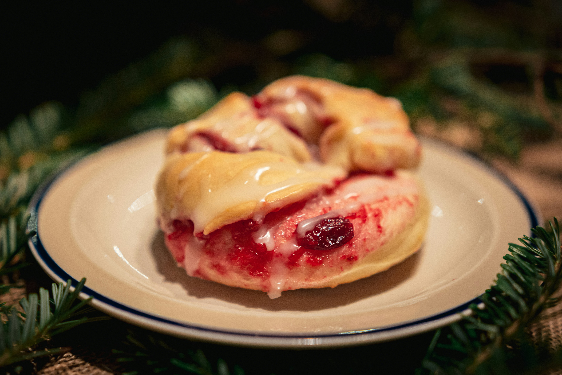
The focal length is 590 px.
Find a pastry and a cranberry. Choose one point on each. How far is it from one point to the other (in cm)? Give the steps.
Pastry: pixel (293, 188), depth ≈ 20.3 cm
Cranberry: pixel (327, 234), depth ≈ 19.9 cm
Offset across the image ≈ 1.9 cm
Depth offset = 20.3 - 19.9 = 0.4 cm
Straight-line distance = √(offset across the image² + depth offset²) = √(1.9² + 0.4²) = 1.9 cm
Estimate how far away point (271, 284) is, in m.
0.20
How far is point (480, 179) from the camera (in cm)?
26.9
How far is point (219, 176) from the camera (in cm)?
20.5
